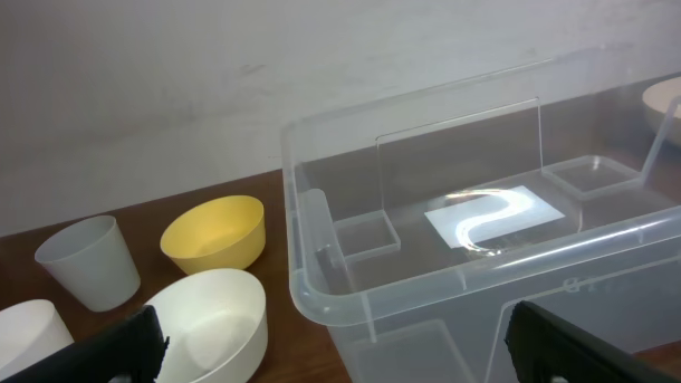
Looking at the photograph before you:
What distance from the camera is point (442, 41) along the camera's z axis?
1.883 ft

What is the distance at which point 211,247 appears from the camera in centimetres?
43.8

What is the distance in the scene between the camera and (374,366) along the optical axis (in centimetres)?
19.3

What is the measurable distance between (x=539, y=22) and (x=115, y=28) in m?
0.647

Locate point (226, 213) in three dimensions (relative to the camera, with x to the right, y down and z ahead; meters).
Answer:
(-0.142, 0.028, 0.451)

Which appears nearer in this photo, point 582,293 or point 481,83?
point 582,293

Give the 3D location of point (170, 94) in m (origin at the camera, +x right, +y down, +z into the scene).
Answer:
(-0.266, -0.152, 0.564)

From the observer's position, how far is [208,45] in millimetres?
539

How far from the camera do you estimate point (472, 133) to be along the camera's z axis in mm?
412

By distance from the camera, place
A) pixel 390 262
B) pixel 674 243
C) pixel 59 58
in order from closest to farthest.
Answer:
pixel 674 243 < pixel 390 262 < pixel 59 58

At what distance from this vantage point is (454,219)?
40.1 cm

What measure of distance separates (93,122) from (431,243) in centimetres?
55.2

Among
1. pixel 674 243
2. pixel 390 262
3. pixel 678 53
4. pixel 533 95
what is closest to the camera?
pixel 674 243

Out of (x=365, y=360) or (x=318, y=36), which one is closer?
(x=365, y=360)

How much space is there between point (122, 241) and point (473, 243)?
0.375 meters

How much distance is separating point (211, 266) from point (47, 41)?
44.0 cm

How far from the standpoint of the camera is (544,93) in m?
0.402

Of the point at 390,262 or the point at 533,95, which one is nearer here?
the point at 390,262

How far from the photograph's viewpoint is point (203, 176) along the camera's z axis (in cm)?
63.2

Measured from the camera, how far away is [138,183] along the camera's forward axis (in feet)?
2.052

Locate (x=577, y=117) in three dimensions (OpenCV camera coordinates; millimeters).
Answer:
(278, -86, 422)

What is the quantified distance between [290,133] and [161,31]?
0.318 metres

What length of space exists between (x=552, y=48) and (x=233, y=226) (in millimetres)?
580
